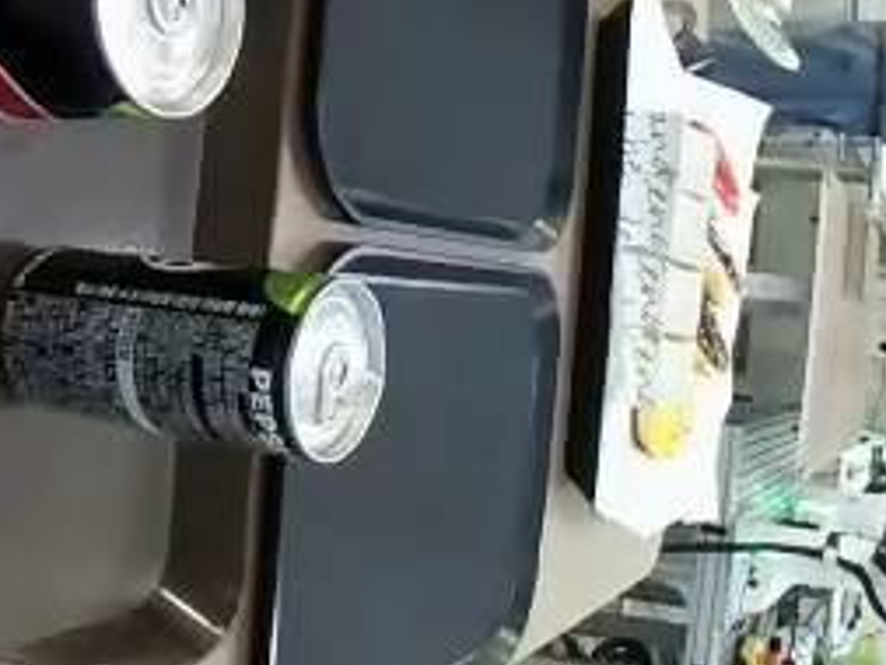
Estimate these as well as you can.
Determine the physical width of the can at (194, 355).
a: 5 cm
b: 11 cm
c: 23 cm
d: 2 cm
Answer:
a
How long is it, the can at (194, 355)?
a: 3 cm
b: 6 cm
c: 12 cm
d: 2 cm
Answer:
c
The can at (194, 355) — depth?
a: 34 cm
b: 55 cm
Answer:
a
